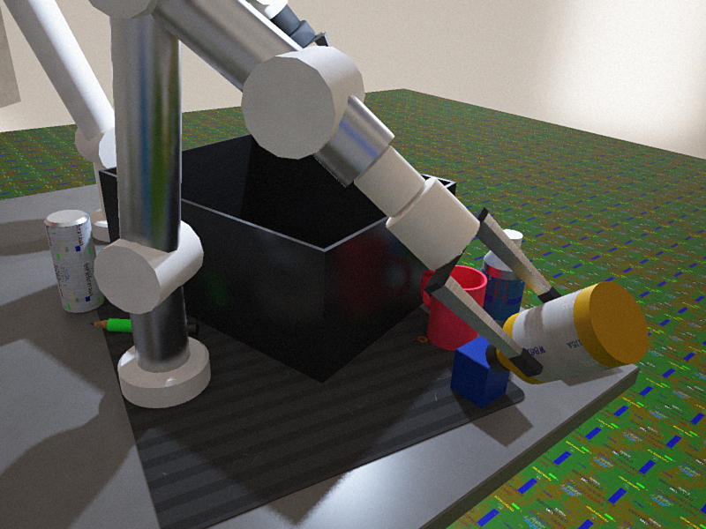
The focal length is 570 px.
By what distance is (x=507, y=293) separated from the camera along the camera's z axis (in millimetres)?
756

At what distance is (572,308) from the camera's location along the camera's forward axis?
441mm

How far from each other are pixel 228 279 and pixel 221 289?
0.081 ft

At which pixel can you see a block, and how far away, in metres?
(476,375), 0.623 metres

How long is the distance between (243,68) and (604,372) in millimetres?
558

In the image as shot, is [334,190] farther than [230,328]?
Yes

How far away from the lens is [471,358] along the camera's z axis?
0.623m

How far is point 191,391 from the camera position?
24.40 inches

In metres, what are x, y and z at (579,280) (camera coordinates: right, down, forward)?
(1.010, 0.073, 2.539)

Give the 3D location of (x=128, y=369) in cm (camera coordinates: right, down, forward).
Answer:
(-24.3, 11.4, 61.5)

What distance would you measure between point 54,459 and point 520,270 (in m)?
0.474

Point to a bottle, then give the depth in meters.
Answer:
(577, 334), 0.432 meters

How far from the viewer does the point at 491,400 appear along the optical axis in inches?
25.24

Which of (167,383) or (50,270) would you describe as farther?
(50,270)

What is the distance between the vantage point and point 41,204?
112.5 centimetres

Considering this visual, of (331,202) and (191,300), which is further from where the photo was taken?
(331,202)

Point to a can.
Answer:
[74, 260]

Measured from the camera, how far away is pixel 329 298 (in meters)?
0.619

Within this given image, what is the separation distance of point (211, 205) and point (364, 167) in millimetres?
593

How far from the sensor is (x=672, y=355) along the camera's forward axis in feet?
6.714
